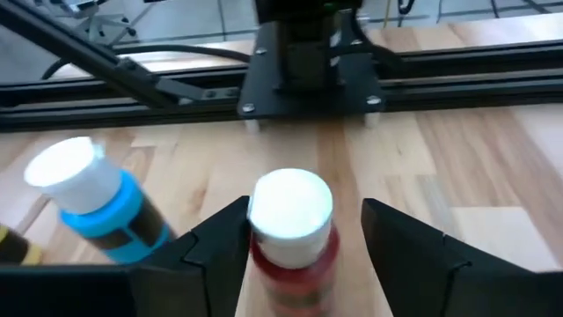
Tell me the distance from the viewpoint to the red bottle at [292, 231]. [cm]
It's roughly 8.2cm from the lens.
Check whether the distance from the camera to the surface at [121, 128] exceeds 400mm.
No
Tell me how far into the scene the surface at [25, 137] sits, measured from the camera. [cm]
Its depth is about 30.1cm.
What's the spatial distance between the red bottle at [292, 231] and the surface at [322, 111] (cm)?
Just about 16.4cm.
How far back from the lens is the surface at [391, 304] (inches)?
The surface at [391, 304] sits about 3.3in away.
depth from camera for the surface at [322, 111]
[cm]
Close to 23.3cm.
